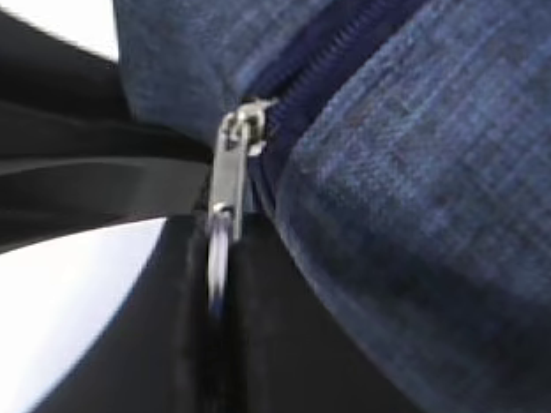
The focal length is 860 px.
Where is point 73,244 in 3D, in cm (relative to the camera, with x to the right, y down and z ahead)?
(-8.4, 1.6, 36.2)

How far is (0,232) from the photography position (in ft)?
0.549

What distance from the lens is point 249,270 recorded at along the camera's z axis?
0.101m

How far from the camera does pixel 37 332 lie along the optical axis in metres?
0.353

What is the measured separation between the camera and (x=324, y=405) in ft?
0.255

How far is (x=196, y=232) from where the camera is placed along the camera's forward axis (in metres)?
0.110

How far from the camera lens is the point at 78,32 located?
0.396 meters

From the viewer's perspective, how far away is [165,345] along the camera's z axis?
86mm

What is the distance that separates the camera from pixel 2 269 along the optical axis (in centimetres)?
36.8

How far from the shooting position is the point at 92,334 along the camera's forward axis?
0.346m

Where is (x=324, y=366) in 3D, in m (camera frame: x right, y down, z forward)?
(0.004, 0.015, 0.084)
